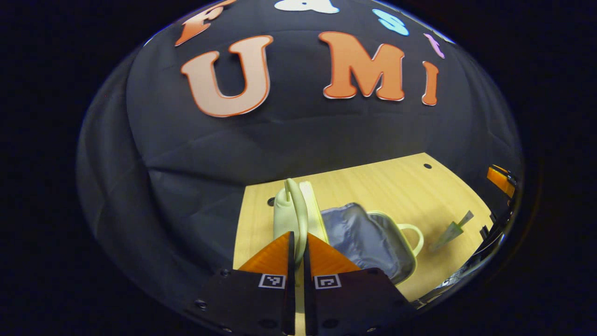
[request] So how far is point column 248, row 236 from point column 392, row 261 (millimeters)? A rough figure will do.
[reply] 420 millimeters
[request] Point column 344, row 263 — depth (millimeters)? A rough figure will do.
[reply] 80 millimeters
[request] Distance from camera: which is greater, point column 392, row 261 or point column 248, row 236?
[reply] point column 248, row 236
[request] Estimate, in the real 3D scene, the distance from point column 344, row 263 to point column 231, row 194. In millimeters, please. A rough figure will do.
[reply] 684 millimeters
[request] Does point column 232, row 273 appear closer to the camera than point column 231, row 194 in this picture? Reply YES or NO.
[reply] YES
